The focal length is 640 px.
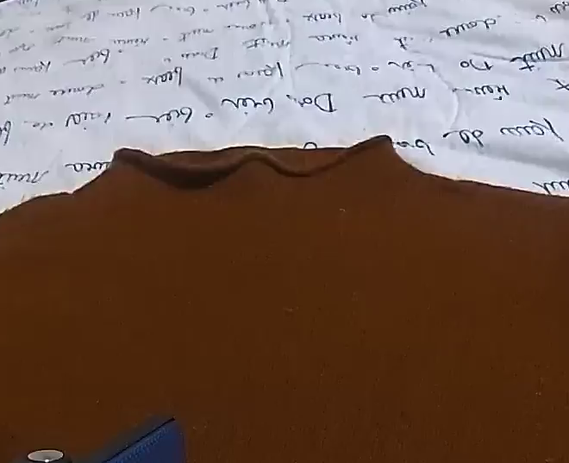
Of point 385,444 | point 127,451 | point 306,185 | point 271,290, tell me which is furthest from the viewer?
point 306,185

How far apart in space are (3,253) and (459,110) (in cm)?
29.5

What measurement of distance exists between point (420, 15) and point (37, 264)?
42.5 cm

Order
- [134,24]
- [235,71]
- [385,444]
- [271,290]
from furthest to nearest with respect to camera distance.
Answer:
[134,24]
[235,71]
[271,290]
[385,444]

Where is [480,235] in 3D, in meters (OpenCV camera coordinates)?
(0.092, 0.002, 0.292)

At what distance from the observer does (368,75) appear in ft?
1.550

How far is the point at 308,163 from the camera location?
362 mm

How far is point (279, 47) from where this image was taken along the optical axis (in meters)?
0.540

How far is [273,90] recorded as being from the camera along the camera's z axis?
463 mm

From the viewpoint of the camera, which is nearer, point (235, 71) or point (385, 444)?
point (385, 444)

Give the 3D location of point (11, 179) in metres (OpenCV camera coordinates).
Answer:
(-0.184, -0.036, 0.402)

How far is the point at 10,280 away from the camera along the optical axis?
0.305 metres

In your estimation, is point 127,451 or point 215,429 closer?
point 127,451

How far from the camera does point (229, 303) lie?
27.4 cm

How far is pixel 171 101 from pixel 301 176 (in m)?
0.166

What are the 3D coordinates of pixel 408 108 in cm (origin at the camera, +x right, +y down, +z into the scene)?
(8.1, -8.3, 41.9)

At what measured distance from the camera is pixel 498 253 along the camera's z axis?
0.281 m

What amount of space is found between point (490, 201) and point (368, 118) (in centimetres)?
12.5

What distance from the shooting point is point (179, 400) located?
23.3cm

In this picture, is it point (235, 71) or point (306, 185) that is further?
point (235, 71)

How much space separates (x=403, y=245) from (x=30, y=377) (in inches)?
6.95

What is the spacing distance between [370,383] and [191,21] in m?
0.500

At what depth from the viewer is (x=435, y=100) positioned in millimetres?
425
